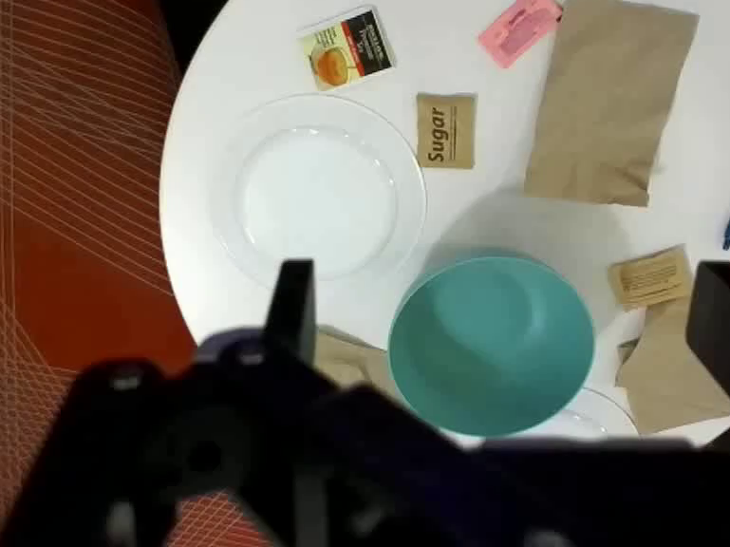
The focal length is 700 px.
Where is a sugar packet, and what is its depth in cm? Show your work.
Pixel: (446, 131)
Endpoints: (444, 168), (446, 95)
Span in pixels = √((446 − 444)² + (168 − 95)²) = 73 px
Real span ≈ 6.1 cm
Distance from the camera = focal length × real span ÷ span in pixels = 700 × 6.1 ÷ 73 = 58.5 cm
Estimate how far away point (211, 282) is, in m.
0.630
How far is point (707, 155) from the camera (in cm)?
57.8
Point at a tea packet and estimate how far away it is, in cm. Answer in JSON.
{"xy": [347, 49], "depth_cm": 55.4}
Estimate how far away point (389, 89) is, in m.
0.564
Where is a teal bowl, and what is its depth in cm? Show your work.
Pixel: (493, 348)
Endpoints: (399, 391), (582, 300)
Span in pixels = √((582 − 399)² + (391 − 300)²) = 204 px
Real span ≈ 17.0 cm
Distance from the camera = focal length × real span ÷ span in pixels = 700 × 17.0 ÷ 204 = 58.3 cm
